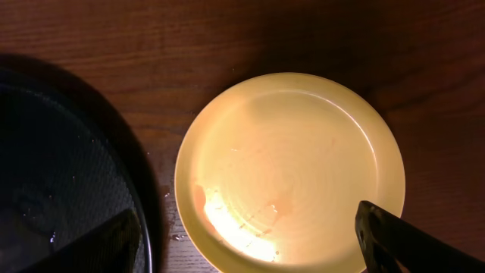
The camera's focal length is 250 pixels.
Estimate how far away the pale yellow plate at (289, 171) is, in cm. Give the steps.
Physical span: about 18.7 cm
Edge pixels: (175, 172), (404, 172)
Apparent span = 404 - 175 = 229 px
Distance from the camera = focal length * physical span / apparent span = 250 * 18.7 / 229 = 20.4 cm
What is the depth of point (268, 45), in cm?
22.7
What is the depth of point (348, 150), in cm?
21.6
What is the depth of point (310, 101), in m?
0.210
